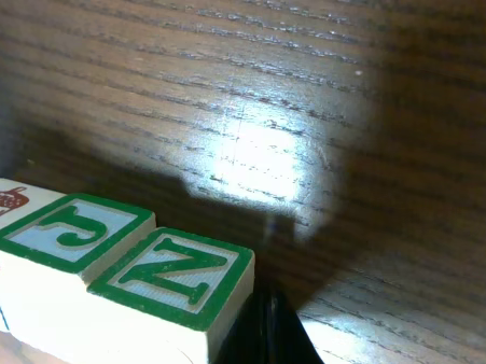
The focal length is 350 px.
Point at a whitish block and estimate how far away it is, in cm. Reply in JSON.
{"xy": [60, 246], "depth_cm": 8.0}
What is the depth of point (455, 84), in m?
0.060
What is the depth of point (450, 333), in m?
0.080
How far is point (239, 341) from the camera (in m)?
0.066
